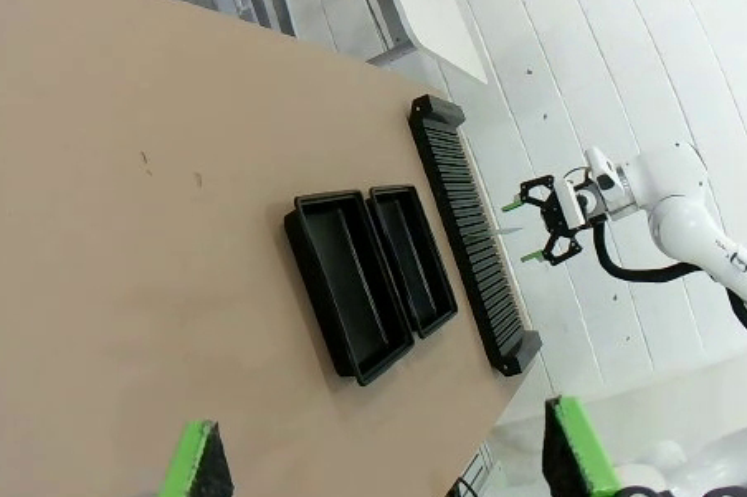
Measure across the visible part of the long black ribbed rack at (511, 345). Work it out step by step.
Actual size ≈ 47.9 cm
Edge pixels: (428, 96), (521, 370)
Size in the image = √((521 − 428)² + (370 − 96)²) = 289 px
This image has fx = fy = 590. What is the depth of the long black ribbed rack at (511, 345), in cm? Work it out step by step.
Distance from the camera = focal length × actual size / size in the image = 590 × 47.9 / 289 = 97.8 cm
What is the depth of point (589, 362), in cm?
208.2
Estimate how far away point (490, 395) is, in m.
0.899
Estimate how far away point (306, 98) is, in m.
0.689
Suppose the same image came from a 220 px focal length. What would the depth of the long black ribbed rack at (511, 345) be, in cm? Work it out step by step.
Distance from the camera = focal length × actual size / size in the image = 220 × 47.9 / 289 = 36.5 cm
